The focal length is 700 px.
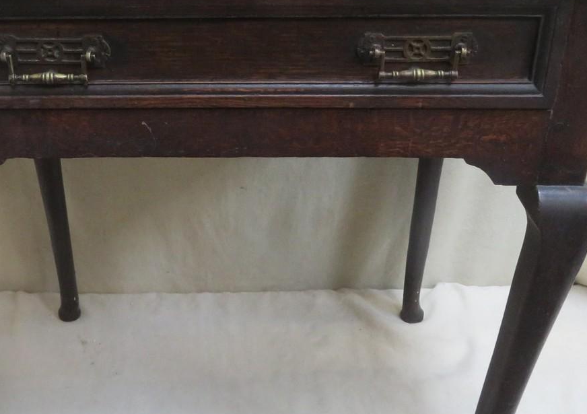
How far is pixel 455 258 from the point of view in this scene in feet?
5.11

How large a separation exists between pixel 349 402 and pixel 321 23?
30.1 inches

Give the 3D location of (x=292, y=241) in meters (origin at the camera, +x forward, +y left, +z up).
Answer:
(1.51, 0.00, -0.07)

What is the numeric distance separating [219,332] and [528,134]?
32.3 inches

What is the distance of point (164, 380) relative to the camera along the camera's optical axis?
129cm

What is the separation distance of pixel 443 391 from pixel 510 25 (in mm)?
763

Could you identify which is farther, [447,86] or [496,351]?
[496,351]

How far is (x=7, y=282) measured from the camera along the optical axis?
149 cm

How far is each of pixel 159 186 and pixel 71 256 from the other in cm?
23

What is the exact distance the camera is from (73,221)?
144 cm

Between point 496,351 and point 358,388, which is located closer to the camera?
point 496,351

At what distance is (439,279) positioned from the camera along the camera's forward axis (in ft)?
5.20

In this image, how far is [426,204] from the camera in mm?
1333

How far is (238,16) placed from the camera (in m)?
0.70

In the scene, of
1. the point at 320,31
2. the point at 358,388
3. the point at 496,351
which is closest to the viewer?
the point at 320,31

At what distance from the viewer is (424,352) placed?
4.55 feet

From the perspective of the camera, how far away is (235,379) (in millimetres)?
1302

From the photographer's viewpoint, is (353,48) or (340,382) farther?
(340,382)

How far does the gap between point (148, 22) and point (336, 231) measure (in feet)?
2.85

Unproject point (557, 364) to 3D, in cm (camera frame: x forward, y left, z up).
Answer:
(139, -50, -30)

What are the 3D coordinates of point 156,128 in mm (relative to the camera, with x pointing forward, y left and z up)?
(751, 148, 85)

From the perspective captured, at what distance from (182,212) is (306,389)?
1.44 ft

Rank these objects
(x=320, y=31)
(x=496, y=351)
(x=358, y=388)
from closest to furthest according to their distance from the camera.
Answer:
(x=320, y=31)
(x=496, y=351)
(x=358, y=388)
